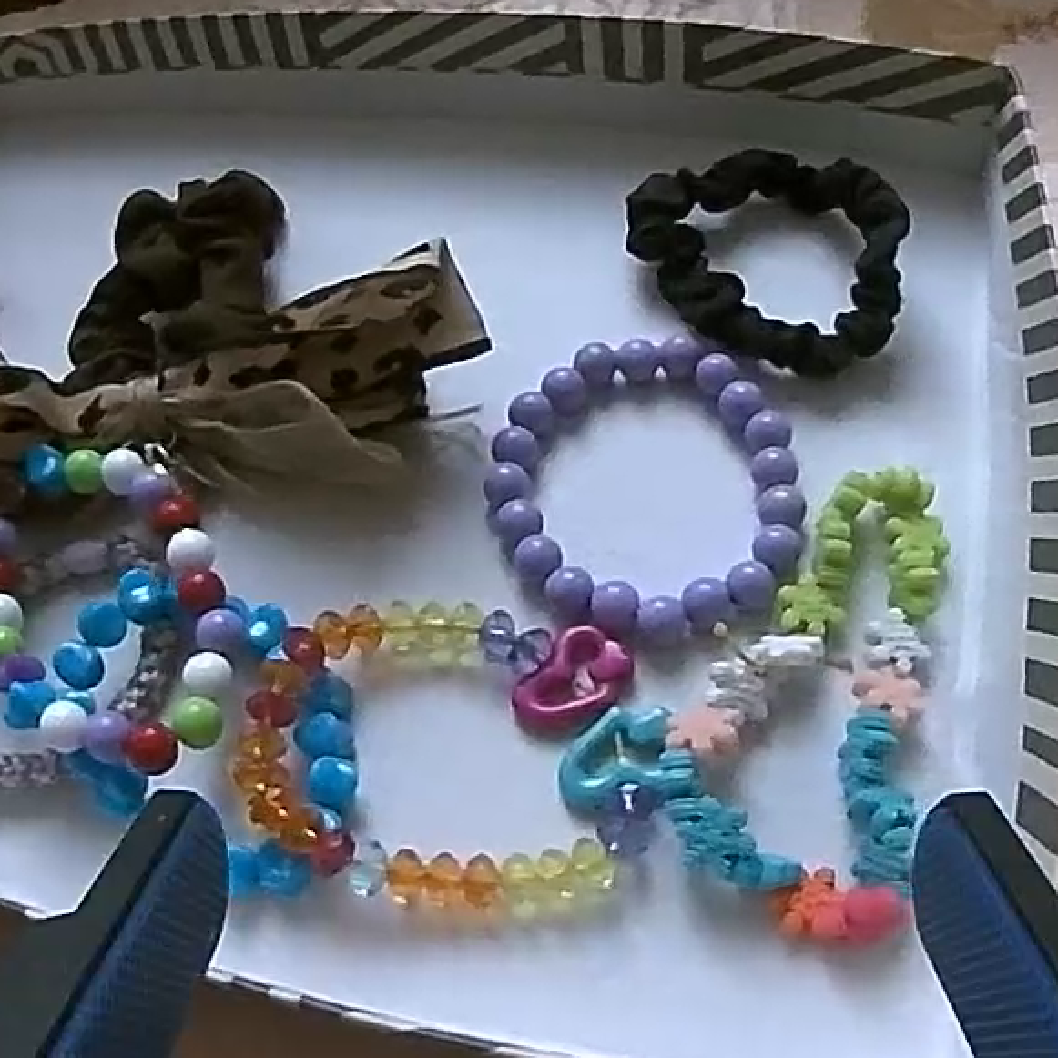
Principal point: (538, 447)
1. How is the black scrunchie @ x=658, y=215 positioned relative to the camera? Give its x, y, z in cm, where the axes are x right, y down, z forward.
(2.3, -6.6, 24.4)
